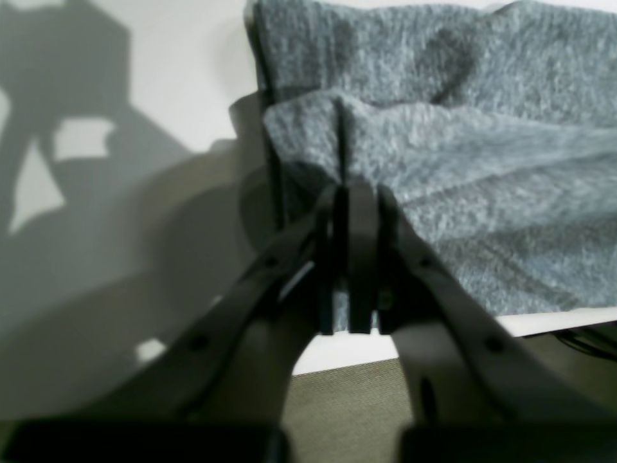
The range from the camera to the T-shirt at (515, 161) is 17.3 cm.
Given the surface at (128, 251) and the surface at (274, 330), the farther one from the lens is the surface at (128, 251).
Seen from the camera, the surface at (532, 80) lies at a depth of 16.7 cm.
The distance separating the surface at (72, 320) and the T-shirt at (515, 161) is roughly 23.0 cm.
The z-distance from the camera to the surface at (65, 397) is 18.3 cm.
